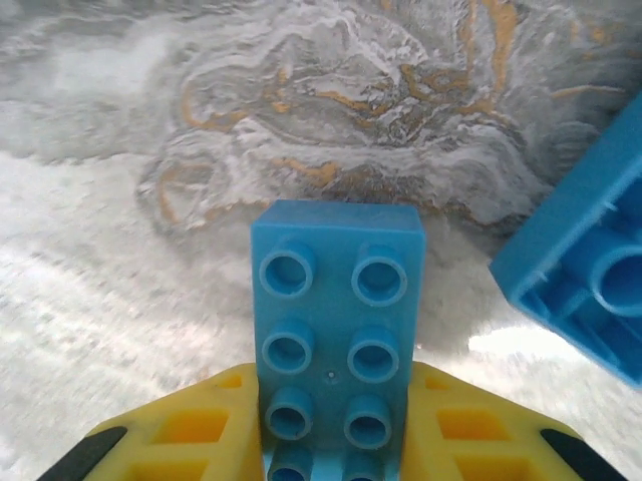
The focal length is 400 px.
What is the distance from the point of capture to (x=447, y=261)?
0.321 ft

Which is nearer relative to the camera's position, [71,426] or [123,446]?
[123,446]

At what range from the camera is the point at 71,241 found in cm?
11.6

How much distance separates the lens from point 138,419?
0.214 feet

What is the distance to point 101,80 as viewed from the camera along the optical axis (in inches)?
3.96

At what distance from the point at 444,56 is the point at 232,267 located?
0.244 feet

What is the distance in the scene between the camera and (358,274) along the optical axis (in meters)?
0.068

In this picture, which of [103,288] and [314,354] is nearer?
[314,354]

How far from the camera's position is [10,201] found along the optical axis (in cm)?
11.6

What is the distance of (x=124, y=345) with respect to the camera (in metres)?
0.124

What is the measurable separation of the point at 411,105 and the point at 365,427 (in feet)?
0.230

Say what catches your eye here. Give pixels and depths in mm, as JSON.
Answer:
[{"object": "light blue brick", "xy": [336, 321], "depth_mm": 75}]

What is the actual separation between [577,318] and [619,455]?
2.11 inches

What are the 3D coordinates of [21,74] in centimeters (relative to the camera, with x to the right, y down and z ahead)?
(-8.1, -4.5, 10.4)

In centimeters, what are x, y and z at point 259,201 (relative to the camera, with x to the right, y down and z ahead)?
(-1.7, -1.0, 10.2)

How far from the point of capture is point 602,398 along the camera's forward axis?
101 millimetres

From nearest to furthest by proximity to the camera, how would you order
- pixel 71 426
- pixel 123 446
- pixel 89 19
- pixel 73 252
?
1. pixel 123 446
2. pixel 89 19
3. pixel 73 252
4. pixel 71 426

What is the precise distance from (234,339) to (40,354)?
72 millimetres
